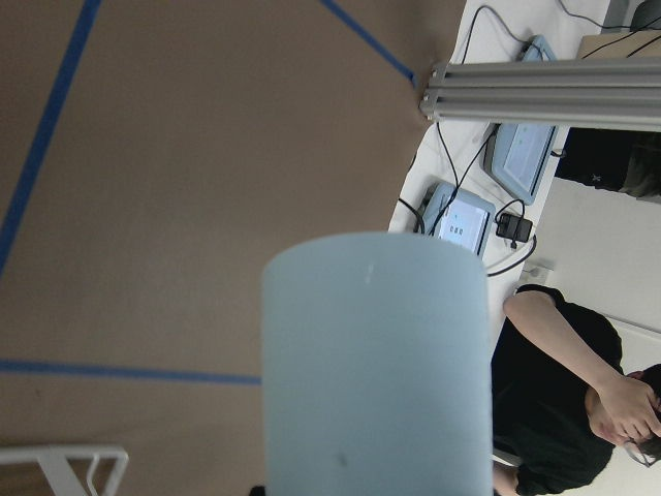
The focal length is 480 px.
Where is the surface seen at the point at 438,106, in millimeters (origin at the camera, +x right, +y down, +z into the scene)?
(129, -169, 578)

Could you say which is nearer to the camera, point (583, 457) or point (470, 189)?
point (470, 189)

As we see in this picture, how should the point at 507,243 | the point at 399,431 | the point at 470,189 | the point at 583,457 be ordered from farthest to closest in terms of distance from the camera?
the point at 583,457 > the point at 507,243 > the point at 470,189 > the point at 399,431

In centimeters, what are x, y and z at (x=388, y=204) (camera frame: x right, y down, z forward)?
(7.3, -5.4, 60.9)

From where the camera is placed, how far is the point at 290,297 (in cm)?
10.9

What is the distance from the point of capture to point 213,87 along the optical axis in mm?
409

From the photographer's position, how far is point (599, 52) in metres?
1.096

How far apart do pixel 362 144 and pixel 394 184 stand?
0.267 feet

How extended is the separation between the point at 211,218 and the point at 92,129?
0.124 meters

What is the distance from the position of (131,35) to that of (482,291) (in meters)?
0.345

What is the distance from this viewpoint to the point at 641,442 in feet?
3.152

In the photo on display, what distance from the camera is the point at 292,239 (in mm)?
511

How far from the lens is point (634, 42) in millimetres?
1049

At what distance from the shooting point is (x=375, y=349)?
0.099 m

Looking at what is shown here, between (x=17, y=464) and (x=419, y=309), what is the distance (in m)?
0.403

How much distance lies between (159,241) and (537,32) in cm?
90.7

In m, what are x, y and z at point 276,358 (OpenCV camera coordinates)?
(-0.013, 0.026, 0.111)

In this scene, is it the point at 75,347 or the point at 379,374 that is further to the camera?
the point at 75,347

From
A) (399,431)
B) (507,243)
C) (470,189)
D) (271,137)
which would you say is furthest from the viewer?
(507,243)

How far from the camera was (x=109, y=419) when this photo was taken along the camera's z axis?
41.4cm

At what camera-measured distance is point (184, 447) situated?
476 mm

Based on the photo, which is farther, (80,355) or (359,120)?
(359,120)

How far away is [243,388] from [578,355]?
0.811 metres
